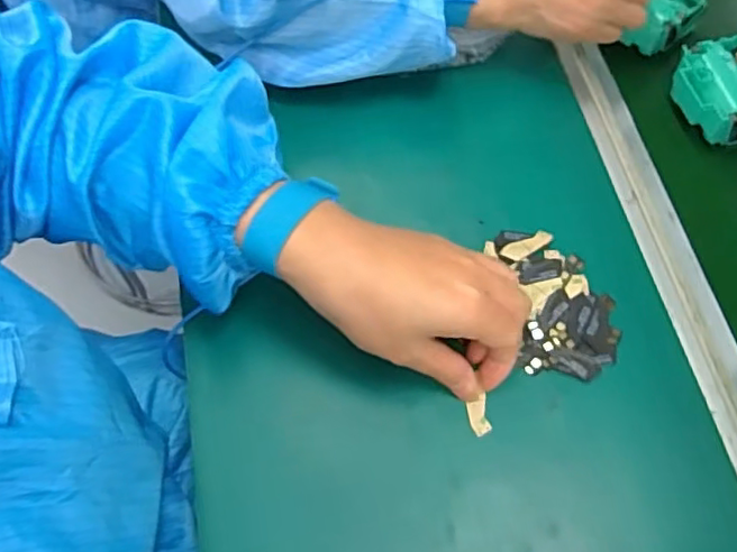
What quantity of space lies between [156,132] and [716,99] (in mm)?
382

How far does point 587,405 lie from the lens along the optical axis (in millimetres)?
397

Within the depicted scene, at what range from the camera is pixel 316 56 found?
18.55 inches

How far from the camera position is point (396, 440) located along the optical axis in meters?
0.403

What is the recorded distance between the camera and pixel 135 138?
34.6 centimetres

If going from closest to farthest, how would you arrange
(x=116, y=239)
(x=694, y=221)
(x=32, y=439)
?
(x=32, y=439) < (x=116, y=239) < (x=694, y=221)

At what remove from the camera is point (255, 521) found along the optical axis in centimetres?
39.9

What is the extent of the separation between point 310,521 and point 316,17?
0.313 m

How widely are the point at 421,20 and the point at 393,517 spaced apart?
12.07 inches

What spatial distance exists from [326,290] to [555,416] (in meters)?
0.161

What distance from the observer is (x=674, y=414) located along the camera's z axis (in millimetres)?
395

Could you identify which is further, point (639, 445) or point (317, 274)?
point (639, 445)

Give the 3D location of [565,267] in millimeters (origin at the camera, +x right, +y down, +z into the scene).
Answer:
(130, -6, 431)

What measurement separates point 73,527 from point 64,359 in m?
0.069

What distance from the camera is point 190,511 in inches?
16.27

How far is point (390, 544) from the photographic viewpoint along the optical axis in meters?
0.377

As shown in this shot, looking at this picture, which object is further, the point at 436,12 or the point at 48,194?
the point at 436,12

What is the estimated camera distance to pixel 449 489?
0.384 m

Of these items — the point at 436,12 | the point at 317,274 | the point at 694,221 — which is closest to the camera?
the point at 317,274

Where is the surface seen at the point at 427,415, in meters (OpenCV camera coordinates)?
(0.037, 0.083, 0.405)

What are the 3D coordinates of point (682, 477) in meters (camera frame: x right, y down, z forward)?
(0.182, 0.116, 0.377)

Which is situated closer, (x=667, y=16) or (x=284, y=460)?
(x=284, y=460)

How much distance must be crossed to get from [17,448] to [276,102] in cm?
29.7
